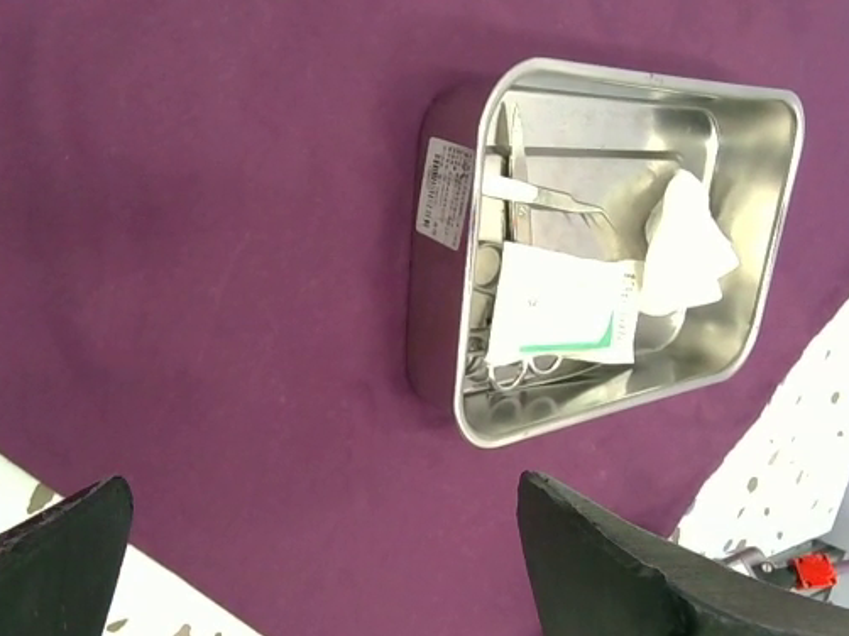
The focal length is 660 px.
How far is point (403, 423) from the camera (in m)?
0.32
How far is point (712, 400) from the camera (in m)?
0.47
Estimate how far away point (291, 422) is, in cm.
28.3
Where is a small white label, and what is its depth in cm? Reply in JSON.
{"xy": [449, 161], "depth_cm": 25.8}
